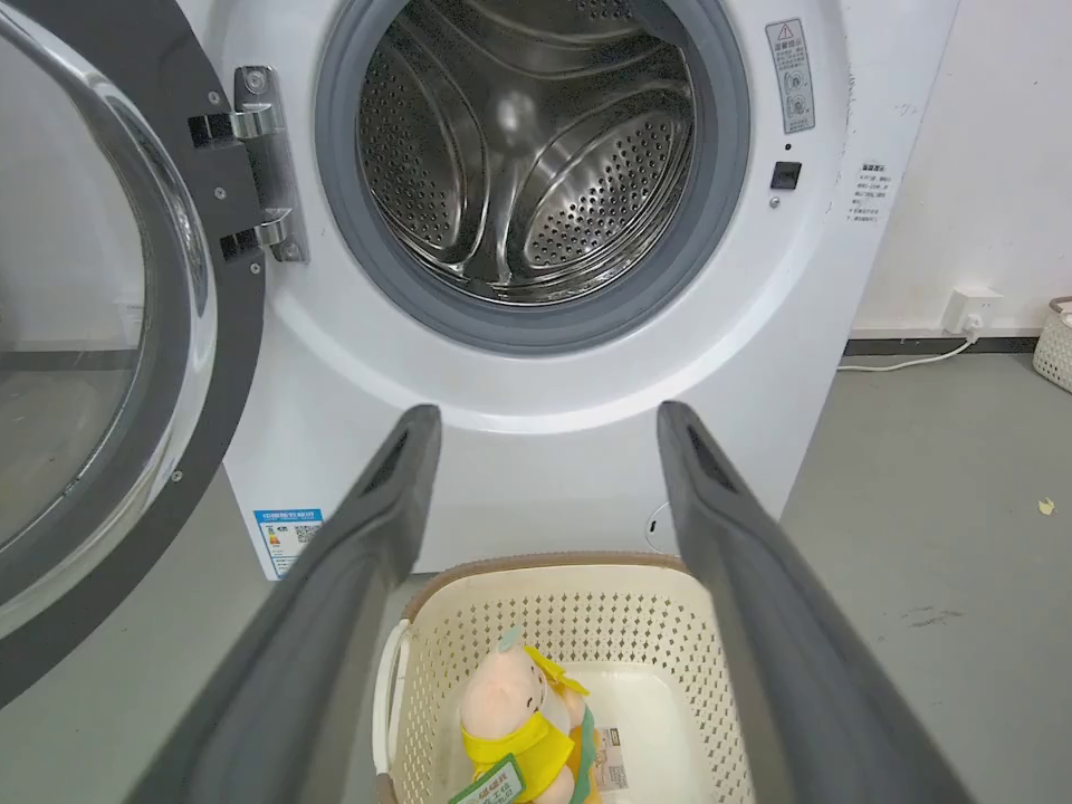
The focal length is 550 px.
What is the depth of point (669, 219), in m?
0.491
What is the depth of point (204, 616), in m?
0.605
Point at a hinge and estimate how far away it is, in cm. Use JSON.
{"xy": [256, 118], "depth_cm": 37.1}
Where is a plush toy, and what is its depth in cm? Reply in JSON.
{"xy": [524, 705], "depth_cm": 39.9}
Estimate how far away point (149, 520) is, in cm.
35.1
